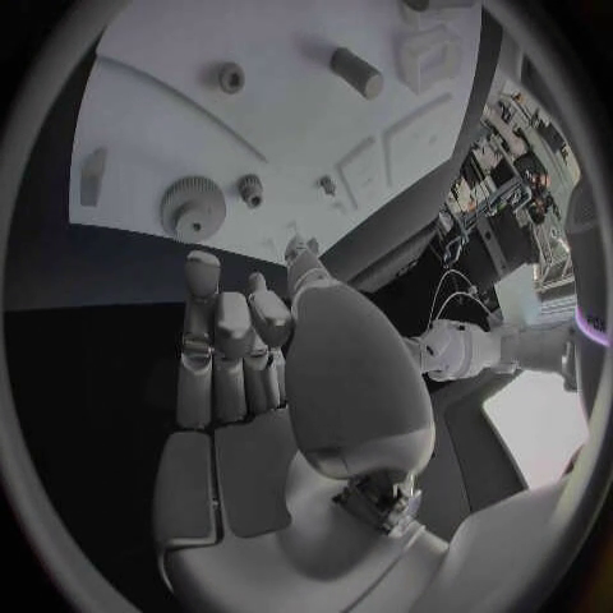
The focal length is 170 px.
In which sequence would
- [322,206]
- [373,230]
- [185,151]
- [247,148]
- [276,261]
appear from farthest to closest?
[373,230]
[276,261]
[322,206]
[247,148]
[185,151]

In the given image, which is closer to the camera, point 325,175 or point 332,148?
point 332,148

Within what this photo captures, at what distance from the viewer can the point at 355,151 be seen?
156mm

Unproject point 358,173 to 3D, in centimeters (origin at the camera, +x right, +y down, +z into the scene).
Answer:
(7.1, -13.3, 18.5)

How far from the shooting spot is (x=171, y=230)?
0.122 metres

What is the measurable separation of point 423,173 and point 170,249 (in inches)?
16.14

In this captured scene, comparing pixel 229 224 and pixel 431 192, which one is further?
pixel 431 192

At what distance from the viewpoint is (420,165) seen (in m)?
0.214

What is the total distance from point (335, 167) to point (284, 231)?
0.101 metres

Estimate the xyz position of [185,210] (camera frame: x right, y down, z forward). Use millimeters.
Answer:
(-91, -60, 110)

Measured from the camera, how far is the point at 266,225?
20.9cm

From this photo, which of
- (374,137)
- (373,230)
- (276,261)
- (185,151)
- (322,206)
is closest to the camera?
(185,151)

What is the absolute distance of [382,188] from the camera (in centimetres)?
23.9

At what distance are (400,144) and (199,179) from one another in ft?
0.757

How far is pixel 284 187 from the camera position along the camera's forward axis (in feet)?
0.553

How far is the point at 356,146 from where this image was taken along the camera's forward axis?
0.152 m

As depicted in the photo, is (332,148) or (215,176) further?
(332,148)

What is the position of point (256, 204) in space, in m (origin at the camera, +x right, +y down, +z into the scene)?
(-0.043, -0.076, 0.149)

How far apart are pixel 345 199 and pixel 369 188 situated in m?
0.041

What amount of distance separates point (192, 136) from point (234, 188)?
2.36 inches

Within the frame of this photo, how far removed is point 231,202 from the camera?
0.152 metres

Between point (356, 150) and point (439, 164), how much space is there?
9.08 inches

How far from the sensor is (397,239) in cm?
56.1
